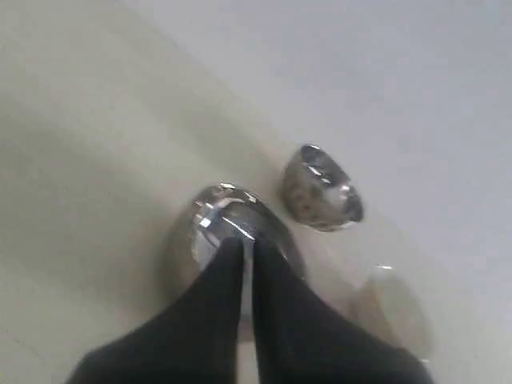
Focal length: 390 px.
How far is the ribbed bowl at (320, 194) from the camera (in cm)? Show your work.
True span ≈ 11.9 cm
Edges: (294, 155), (340, 229)
Span in the image = √((340 − 294)² + (229 − 155)²) = 87 px
Distance from the camera = focal length × true span / span in the image = 390 × 11.9 / 87 = 53.3 cm
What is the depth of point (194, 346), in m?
0.058
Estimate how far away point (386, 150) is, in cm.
68.9
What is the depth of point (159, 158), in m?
0.417
